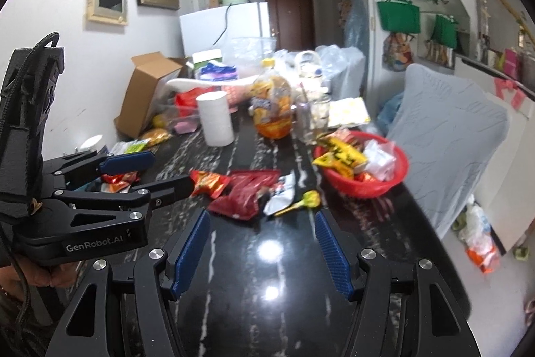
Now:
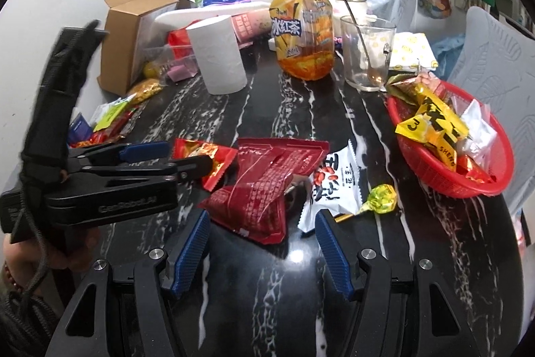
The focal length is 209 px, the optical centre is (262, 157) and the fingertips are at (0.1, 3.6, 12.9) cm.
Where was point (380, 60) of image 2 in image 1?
[321, 123]
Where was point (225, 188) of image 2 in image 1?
[226, 193]
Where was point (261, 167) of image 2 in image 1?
[245, 183]
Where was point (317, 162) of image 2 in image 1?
[274, 179]
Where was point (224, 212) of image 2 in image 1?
[225, 205]
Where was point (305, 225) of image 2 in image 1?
[268, 211]
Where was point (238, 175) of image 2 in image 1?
[232, 187]
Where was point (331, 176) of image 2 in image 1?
[280, 186]
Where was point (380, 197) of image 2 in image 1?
[308, 198]
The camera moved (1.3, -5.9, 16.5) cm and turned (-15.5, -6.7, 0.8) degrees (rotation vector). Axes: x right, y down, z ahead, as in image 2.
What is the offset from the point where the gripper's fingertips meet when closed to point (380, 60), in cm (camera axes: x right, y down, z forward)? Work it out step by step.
Match in image 1: (321, 123)
Lens distortion: too large to triangulate
Depth by eye: about 23.9 cm
Right of the camera: about 16.9 cm
Down from the camera: about -13.8 cm
From the fingertips = (right, down, depth) - fingertips = (16.9, -13.8, 23.9) - (0.1, 3.6, 12.9) = (16.8, -17.4, 11.0) cm
Would closing now pinch that exact spot? no
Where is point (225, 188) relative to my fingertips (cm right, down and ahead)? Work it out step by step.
Match in image 1: (226, 193)
Lens distortion: small
Without the rotation = (226, 193) rotated by (15.5, 6.7, -0.8) degrees = (251, 136)
Shift in y = 136 - 188 = -52 px
Pixels from centre = 136 - 157 = -21 px
Depth = (focal length * move down - pixels from centre * move ahead) / shift = (209 * (-5.9) - (-21) * 16.5) / (-52) = (-1233.1 - (-346.5)) / (-52) = -886.6 / (-52) = 17.1 cm
Right of the camera = (x - centre x) * depth / focal length = (225 - 262) * 17.1 / 209 = -3.0 cm
Down from the camera = (y - centre y) * depth / focal length = (188 - 157) * 17.1 / 209 = 2.5 cm
From the fingertips = (right, down, depth) - fingertips = (-3.0, 2.5, 17.1) - (0.1, 3.6, 12.9) = (-3.1, -1.1, 4.2) cm
Would closing now pinch that exact spot? no
